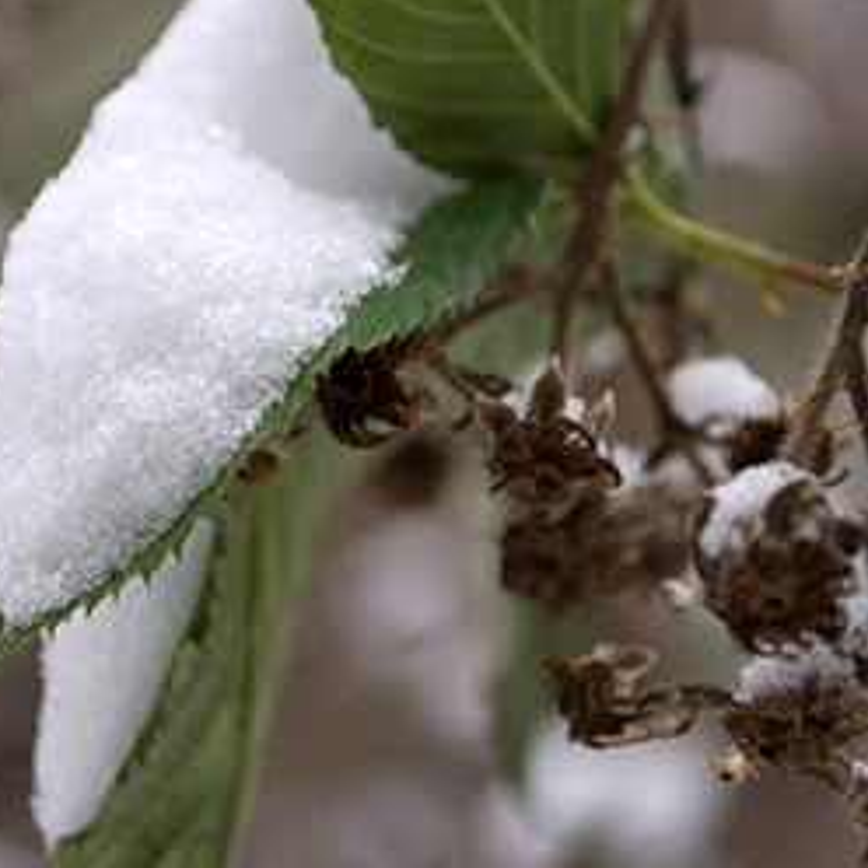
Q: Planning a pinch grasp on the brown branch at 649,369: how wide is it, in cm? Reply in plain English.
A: My estimate is 0.2cm.
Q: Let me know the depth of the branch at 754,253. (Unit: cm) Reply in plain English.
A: Approximately 20.1cm.
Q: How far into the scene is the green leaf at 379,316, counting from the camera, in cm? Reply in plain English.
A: Roughly 16.9cm.
